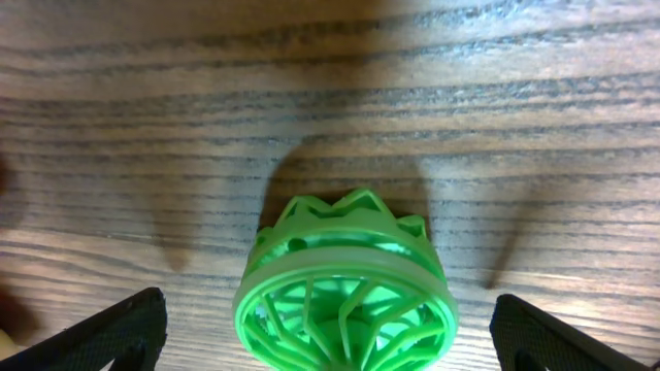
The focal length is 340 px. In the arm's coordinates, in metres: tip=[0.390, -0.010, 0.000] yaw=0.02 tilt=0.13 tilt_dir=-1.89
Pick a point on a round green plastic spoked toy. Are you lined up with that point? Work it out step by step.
Round green plastic spoked toy: pixel (344, 303)
Spot straight below the gripper: (328, 281)
Offset right in the picture ≈ 0.004 m
Offset up in the picture ≈ 0.023 m (measured in the arm's xy plane; from this camera angle, the point appears below the landing spot)
Picture right, in the arm's axes = (cos(yaw), sin(yaw)) = (cos(0.02), sin(0.02)) = (1.000, 0.020)
Picture up, in the arm's axes = (-sin(yaw), cos(yaw)) = (-0.020, 1.000)
Move = offset right × picture right + offset up × picture up = 0.004 × (1.000, 0.020) + 0.023 × (-0.020, 1.000) = (0.004, 0.023) m
Target = tip + move = (0.390, -0.010) + (0.004, 0.023) = (0.394, 0.013) m
Distance to move = √(0.004² + 0.023²) = 0.023 m
Lined up (within 0.02 m)? 0.023 ≥ 0.02, so no
